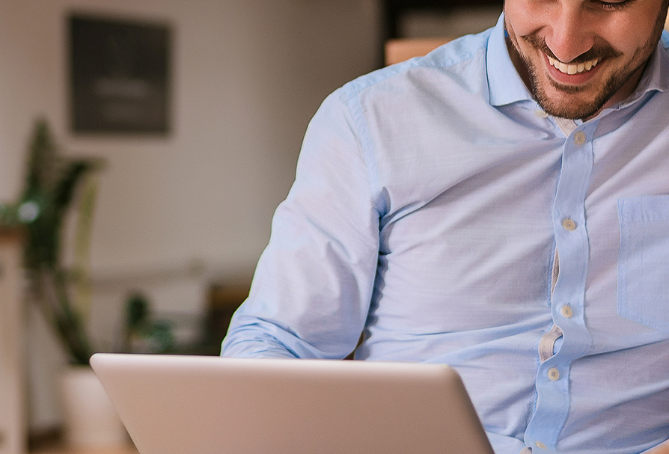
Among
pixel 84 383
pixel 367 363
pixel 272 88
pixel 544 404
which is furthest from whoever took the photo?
pixel 272 88

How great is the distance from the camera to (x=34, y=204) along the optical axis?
5.19m

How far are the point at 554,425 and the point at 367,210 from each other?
0.38m

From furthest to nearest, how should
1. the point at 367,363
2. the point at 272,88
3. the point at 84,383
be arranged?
the point at 272,88 > the point at 84,383 > the point at 367,363

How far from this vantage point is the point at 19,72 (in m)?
5.37

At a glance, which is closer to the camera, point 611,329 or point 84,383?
point 611,329

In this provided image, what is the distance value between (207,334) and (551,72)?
4.41 metres

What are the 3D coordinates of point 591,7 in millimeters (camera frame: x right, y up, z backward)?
(324, 277, -1610)

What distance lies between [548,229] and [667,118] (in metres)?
0.23

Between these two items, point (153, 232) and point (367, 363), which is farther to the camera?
point (153, 232)

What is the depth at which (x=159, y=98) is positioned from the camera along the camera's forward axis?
19.9 ft

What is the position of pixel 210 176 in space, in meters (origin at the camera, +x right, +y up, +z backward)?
(-0.61, 0.25, -6.46)

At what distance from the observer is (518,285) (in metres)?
1.67

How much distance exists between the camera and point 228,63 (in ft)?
21.5

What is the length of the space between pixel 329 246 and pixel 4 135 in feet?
12.6

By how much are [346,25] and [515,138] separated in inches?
229

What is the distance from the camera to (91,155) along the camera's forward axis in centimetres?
574

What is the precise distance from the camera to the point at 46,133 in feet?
17.6

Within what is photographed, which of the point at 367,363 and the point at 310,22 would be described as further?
the point at 310,22

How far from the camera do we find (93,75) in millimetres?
5680

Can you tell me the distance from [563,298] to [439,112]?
1.02 feet

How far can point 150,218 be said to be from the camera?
239 inches

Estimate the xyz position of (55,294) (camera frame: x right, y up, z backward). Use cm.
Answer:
(-116, -28, -554)
